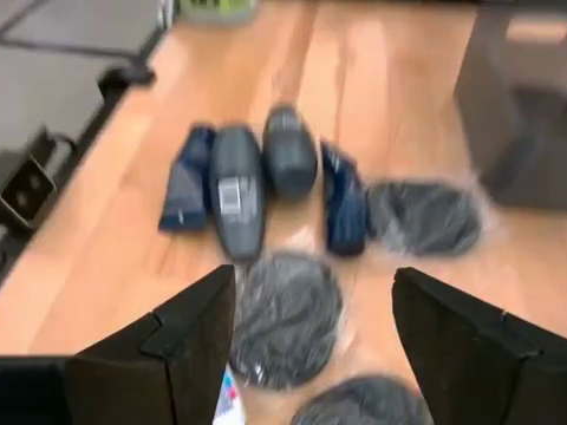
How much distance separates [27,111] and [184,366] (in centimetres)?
196.9

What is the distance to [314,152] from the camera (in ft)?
1.01

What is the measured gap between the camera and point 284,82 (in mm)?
420

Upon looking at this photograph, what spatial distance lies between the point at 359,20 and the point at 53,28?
2.20 m

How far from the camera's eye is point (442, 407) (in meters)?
0.08

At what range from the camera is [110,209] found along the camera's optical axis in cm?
31.5

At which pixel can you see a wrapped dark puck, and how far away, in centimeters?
(285, 318), 24.8 centimeters

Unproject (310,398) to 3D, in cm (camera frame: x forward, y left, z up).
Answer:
(23.2, -1.6, -11.3)

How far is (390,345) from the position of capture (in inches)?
9.92

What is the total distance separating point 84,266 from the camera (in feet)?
0.93

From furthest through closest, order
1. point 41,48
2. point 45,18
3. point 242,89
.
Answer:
point 45,18, point 41,48, point 242,89

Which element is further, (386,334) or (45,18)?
(45,18)

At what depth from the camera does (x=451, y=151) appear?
1.176ft

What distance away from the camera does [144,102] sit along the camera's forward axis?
39.8 centimetres

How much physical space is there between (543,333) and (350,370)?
19.4cm

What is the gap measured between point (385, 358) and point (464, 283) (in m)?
0.08

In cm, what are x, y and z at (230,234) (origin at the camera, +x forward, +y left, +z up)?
(27.9, 3.9, -1.6)

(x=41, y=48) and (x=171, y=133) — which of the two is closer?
(x=171, y=133)
